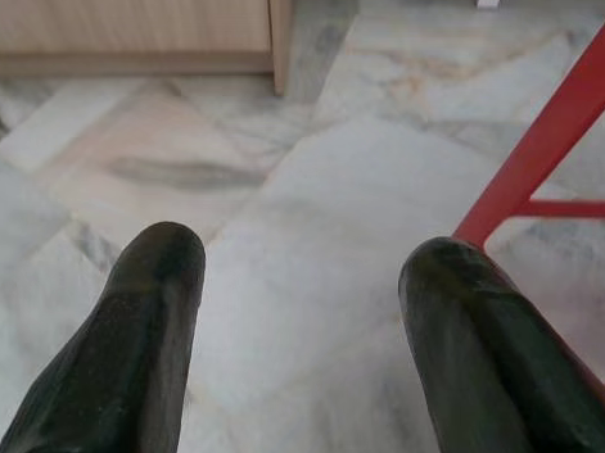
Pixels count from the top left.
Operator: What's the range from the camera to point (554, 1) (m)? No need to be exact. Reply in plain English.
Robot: The range from the camera to point (554, 1) is 1.03 m.
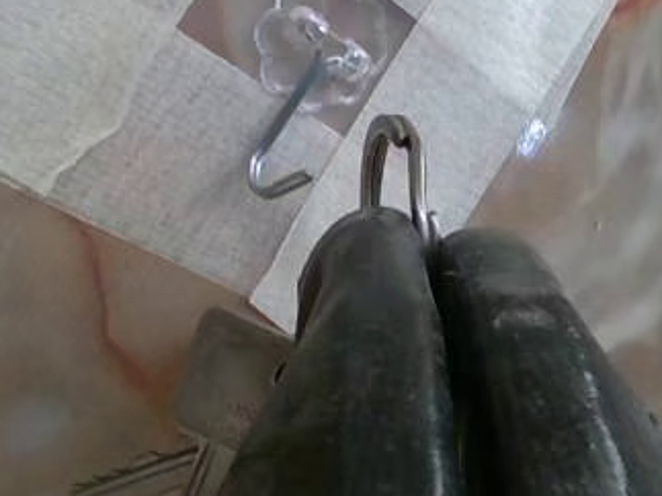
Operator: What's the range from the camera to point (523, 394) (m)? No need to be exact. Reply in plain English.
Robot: The range from the camera to point (523, 394) is 0.06 m.
